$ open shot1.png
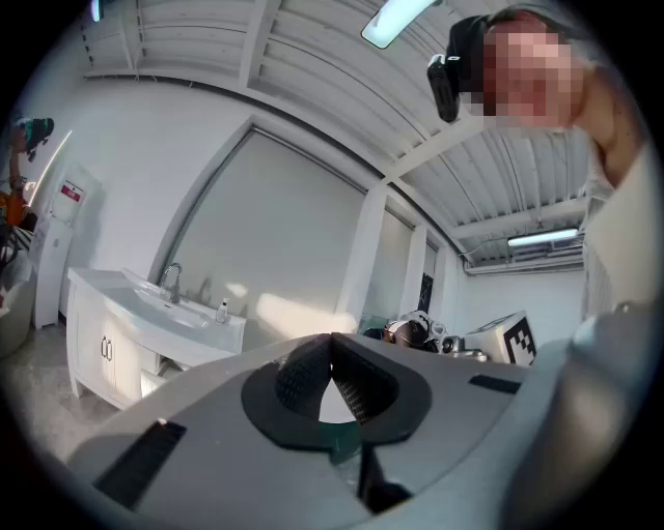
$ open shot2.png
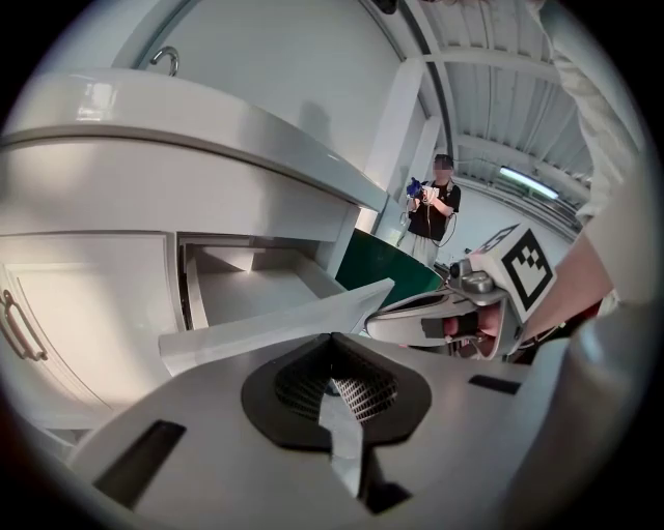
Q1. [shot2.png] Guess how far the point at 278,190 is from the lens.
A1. 0.2 meters

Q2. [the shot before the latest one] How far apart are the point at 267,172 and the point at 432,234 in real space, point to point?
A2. 2.4 meters

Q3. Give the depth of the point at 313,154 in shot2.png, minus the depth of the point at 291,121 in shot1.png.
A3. -1.1 meters

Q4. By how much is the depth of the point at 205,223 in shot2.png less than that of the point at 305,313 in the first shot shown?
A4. 1.2 meters

